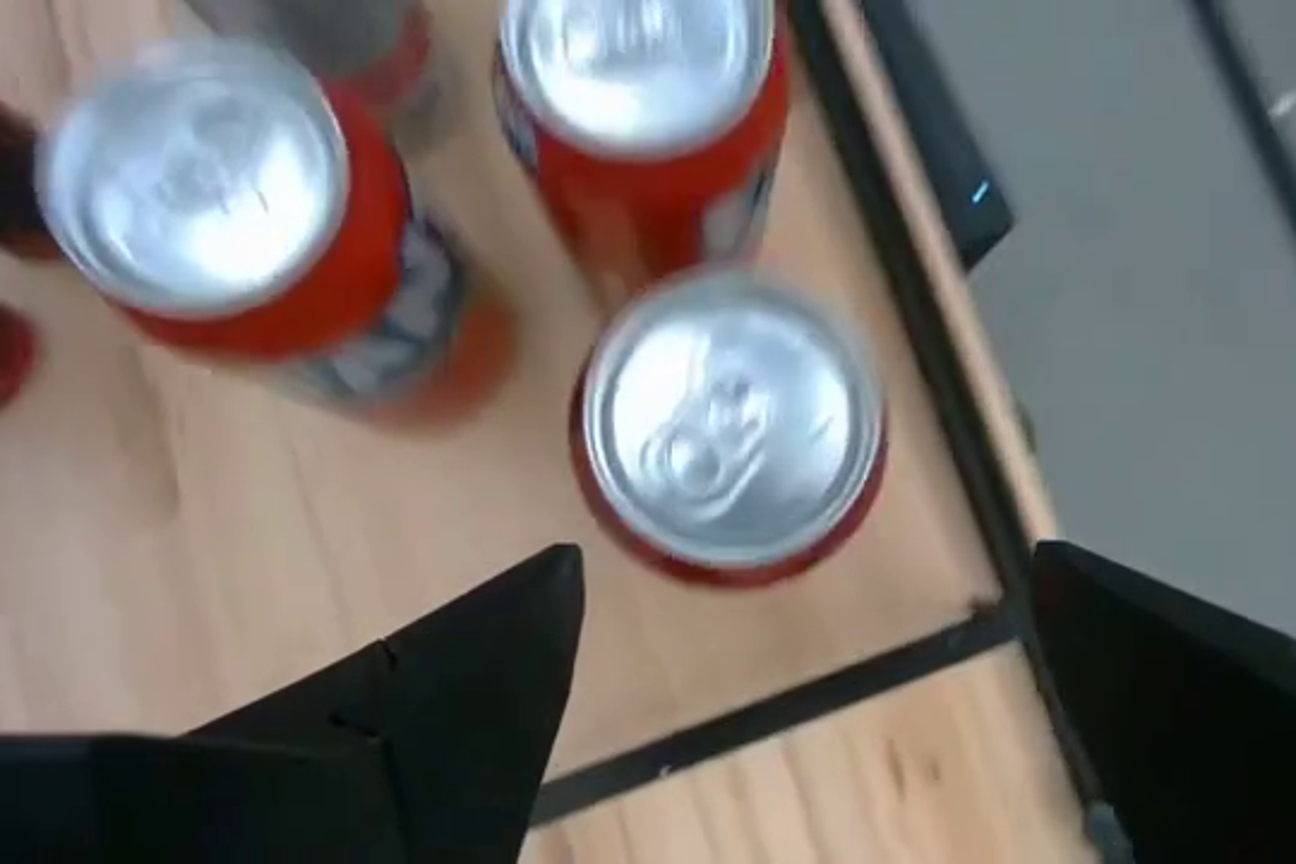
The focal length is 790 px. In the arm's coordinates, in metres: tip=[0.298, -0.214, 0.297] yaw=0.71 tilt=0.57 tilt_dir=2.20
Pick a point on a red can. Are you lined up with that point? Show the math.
Red can: pixel (639, 82)
Going straight down, the gripper lands at: (793, 577)
Error right in the picture ≈ -0.032 m
Error up in the picture ≈ 0.098 m
Picture right, in the arm's axes = (cos(yaw), sin(yaw)) = (cos(0.71), sin(0.71)) = (0.758, 0.652)
Picture up, in the arm's axes = (-sin(yaw), cos(yaw)) = (-0.652, 0.758)
Move = error right * picture right + error up * picture up = -0.032 * (0.758, 0.652) + 0.098 * (-0.652, 0.758) = (-0.088, 0.053) m
Goal = tip + move = (0.298, -0.214) + (-0.088, 0.053) = (0.210, -0.161) m
Length of the move = sqrt((-0.088)^2 + 0.053^2) = 0.103 m
Lined up (within 0.02 m)? 0.103 >= 0.02, so no
